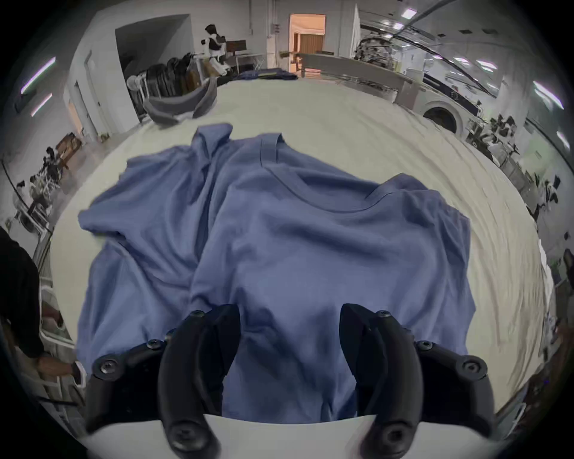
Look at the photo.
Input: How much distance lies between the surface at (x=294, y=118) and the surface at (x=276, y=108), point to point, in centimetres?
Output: Between the surface at (x=294, y=118) and the surface at (x=276, y=108), the distance is 6.7 cm.
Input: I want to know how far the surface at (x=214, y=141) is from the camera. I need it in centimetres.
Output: The surface at (x=214, y=141) sits 18.6 cm from the camera.
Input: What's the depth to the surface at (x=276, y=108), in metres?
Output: From where the picture was taken, the surface at (x=276, y=108) is about 0.301 m away.
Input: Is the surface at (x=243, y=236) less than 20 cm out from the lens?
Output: yes
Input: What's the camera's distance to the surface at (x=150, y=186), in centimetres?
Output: The surface at (x=150, y=186) appears at a camera distance of 16.9 cm.
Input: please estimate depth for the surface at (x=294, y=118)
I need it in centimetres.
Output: Looking through the camera, the surface at (x=294, y=118) is about 27.3 cm away.
